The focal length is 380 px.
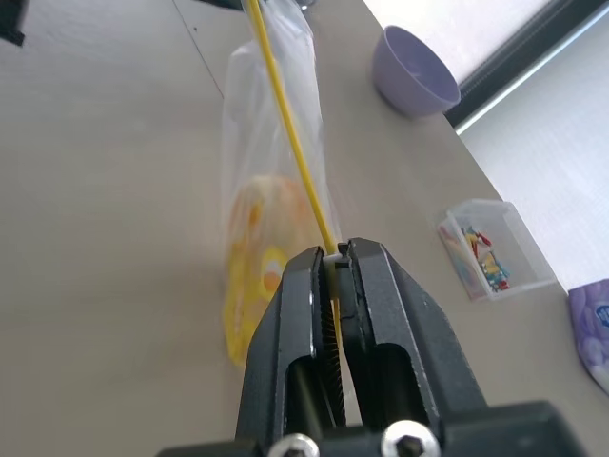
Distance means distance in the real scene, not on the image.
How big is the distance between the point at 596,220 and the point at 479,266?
45.8 centimetres

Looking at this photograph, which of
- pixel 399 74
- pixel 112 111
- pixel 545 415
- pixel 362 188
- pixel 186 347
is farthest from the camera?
pixel 399 74

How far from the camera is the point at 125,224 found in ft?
0.679

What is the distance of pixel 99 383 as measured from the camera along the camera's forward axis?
0.527 feet

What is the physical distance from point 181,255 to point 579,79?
792 millimetres

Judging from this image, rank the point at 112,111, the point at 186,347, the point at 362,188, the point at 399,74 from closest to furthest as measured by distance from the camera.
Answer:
the point at 186,347
the point at 112,111
the point at 362,188
the point at 399,74

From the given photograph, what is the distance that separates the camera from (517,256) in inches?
17.17

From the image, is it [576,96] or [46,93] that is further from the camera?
[576,96]

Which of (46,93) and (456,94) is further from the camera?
(456,94)

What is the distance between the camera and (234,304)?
0.213 meters

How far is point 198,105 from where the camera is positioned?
0.291 m

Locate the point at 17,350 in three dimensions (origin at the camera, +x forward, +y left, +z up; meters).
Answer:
(0.150, 0.117, -0.051)

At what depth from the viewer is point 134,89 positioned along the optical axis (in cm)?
26.3

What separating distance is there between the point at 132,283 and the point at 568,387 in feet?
1.472

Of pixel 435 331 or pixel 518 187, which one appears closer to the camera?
pixel 435 331

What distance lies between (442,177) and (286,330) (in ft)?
1.536

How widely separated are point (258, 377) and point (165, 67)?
293mm

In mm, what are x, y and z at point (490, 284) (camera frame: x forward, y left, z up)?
(409, -207, -63)

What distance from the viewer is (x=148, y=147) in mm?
244

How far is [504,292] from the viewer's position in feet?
1.218

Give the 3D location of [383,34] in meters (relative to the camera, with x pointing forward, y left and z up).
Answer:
(0.491, -0.106, 0.254)

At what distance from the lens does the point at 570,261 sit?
69.9 centimetres

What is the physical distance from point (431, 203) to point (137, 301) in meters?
0.346
